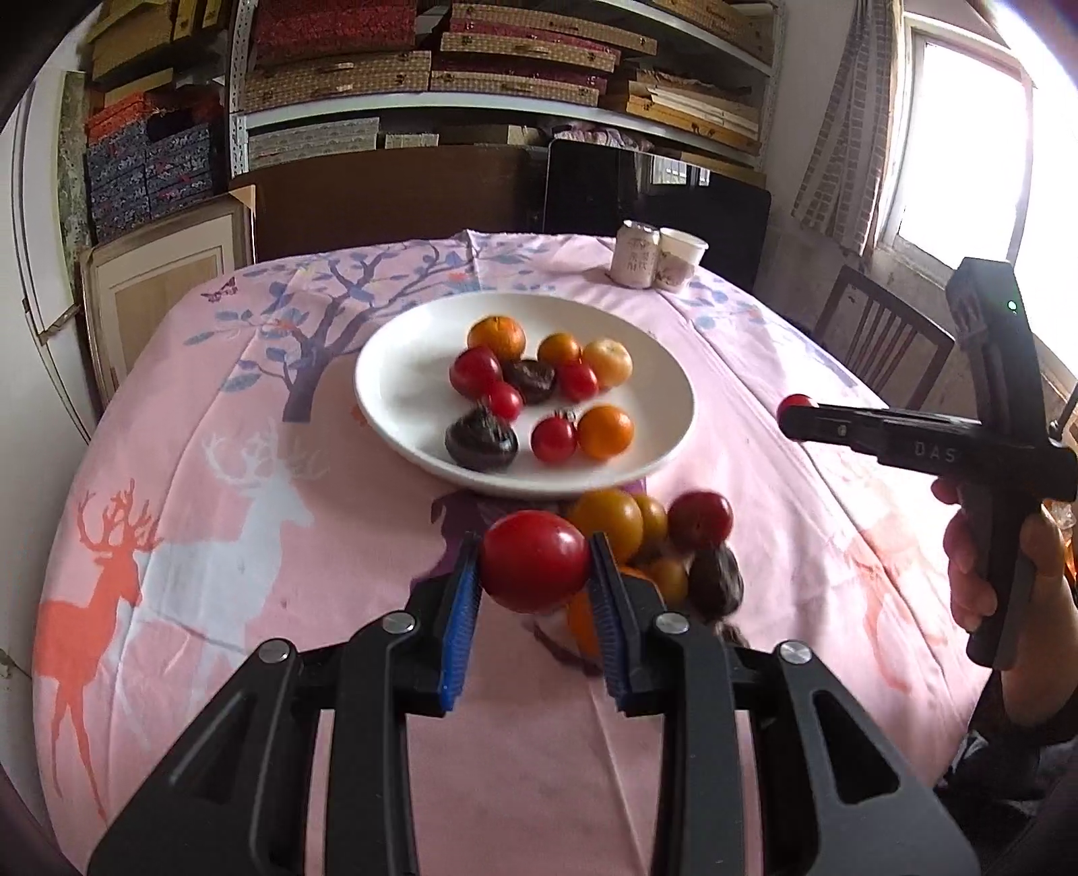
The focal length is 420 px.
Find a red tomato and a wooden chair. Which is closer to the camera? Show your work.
Red tomato: pixel (534, 560), depth ≈ 10.3 cm
Wooden chair: pixel (876, 337), depth ≈ 72.0 cm
Depths: 10.3 < 72.0
Closer: red tomato
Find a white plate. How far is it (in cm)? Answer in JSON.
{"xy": [398, 398], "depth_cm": 29.3}
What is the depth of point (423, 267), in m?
0.52
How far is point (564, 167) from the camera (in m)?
1.02
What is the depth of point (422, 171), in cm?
96.4
